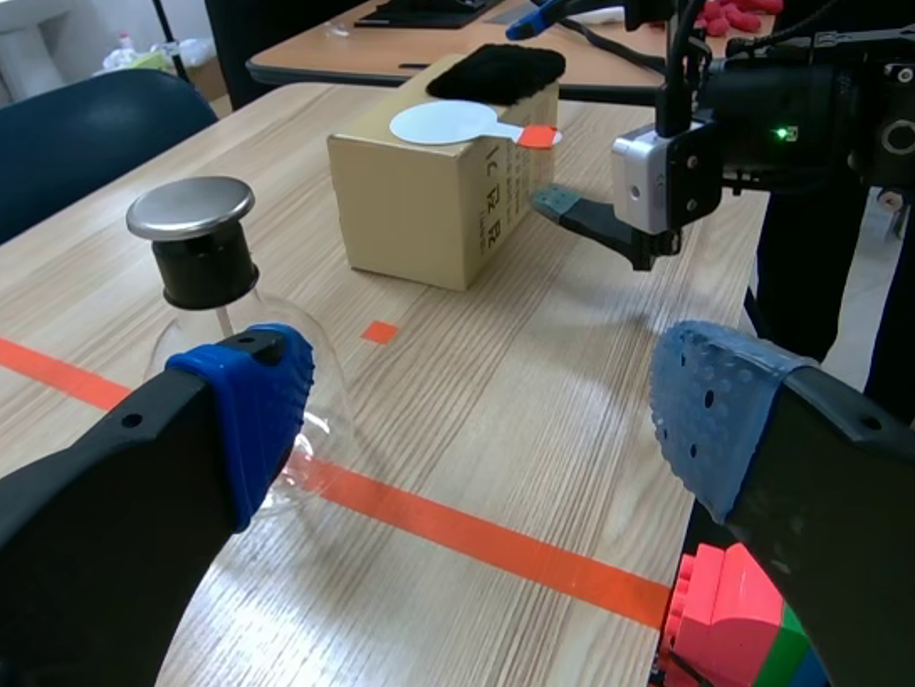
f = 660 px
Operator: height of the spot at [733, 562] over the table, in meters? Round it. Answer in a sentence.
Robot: It's 0.04 meters up.
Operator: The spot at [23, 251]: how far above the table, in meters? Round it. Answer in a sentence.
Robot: It's 0.00 meters up.
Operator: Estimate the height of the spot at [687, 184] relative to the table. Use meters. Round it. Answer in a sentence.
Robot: It's 0.12 meters up.
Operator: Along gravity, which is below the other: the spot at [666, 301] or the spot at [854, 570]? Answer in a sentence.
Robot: The spot at [666, 301] is lower.
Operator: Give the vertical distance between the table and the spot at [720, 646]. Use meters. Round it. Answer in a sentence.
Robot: Its height is 0.02 meters.
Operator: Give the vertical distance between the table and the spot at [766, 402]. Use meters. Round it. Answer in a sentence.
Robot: Its height is 0.19 meters.
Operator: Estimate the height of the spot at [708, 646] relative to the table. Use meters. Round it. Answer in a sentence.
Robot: Its height is 0.02 meters.
